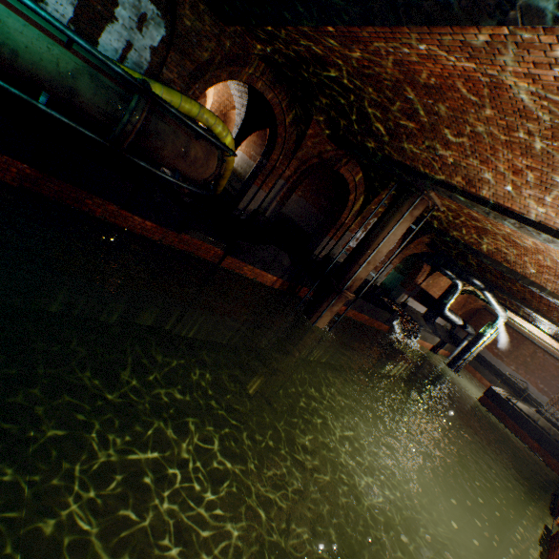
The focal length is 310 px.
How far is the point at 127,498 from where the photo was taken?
7.05 metres

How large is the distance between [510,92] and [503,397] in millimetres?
21199

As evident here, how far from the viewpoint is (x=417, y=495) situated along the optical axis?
1406 centimetres

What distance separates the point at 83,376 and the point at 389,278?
20.8 metres

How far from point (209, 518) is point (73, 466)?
3.42 metres

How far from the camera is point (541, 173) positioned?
15.4 ft

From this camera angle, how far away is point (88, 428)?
24.8 ft

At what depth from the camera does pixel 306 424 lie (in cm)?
1321

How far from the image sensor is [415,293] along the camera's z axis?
2225cm

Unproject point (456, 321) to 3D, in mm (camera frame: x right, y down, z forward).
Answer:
(13282, 3158, 22689)

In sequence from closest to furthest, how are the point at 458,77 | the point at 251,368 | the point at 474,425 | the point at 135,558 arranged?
the point at 458,77 < the point at 135,558 < the point at 251,368 < the point at 474,425

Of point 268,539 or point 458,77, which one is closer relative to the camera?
point 458,77

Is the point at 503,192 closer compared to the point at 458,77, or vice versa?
the point at 458,77

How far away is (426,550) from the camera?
36.4 ft

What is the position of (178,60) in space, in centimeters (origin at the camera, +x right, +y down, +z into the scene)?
(-266, -583, 799)

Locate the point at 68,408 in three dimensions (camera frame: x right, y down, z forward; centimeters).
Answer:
(-505, 309, 753)

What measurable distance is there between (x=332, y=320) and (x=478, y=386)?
21864 mm

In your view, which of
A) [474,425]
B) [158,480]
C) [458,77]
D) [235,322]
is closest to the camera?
[458,77]

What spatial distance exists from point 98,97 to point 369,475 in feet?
51.4

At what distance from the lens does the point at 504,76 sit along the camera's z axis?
3.49 metres

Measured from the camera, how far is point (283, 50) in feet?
23.8

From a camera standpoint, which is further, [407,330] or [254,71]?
[407,330]

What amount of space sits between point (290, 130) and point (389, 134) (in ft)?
14.5
